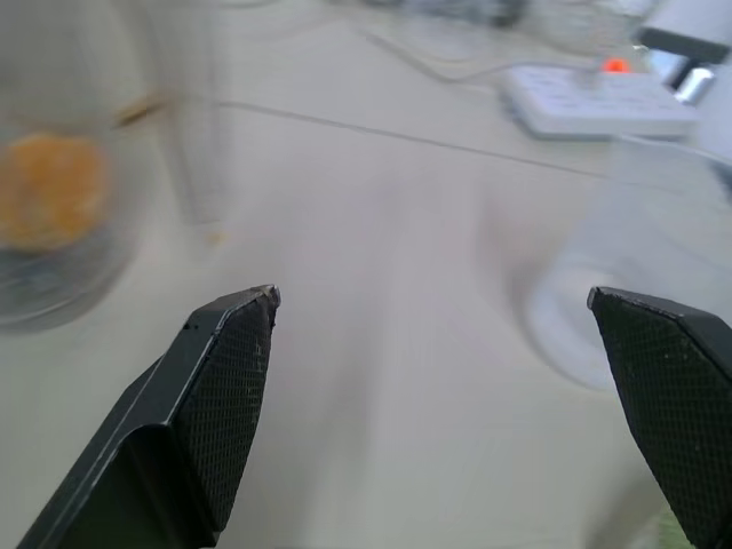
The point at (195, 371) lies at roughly 63 mm from the camera.
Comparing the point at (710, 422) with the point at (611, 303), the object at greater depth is the point at (611, 303).
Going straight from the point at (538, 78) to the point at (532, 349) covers 289 mm.
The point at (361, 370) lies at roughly 221 mm from the camera.
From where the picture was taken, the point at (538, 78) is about 418 mm away.
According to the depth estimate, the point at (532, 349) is 253 mm from the camera.
